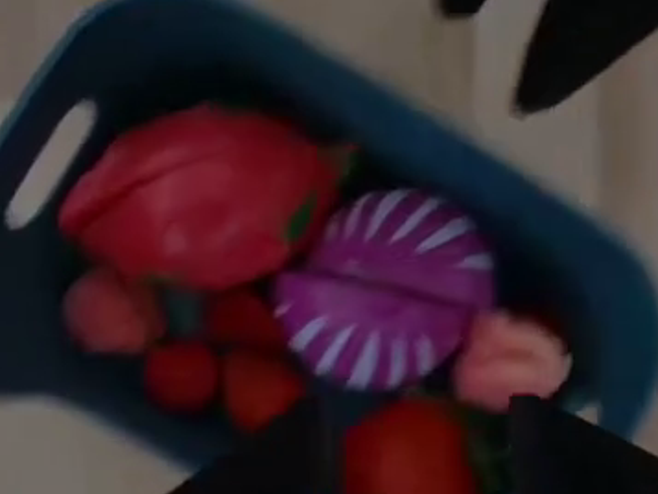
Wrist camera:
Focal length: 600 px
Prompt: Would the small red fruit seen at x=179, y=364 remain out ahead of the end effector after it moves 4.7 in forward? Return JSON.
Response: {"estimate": false}

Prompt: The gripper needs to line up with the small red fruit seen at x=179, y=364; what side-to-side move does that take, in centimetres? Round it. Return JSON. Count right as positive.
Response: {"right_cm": -6}

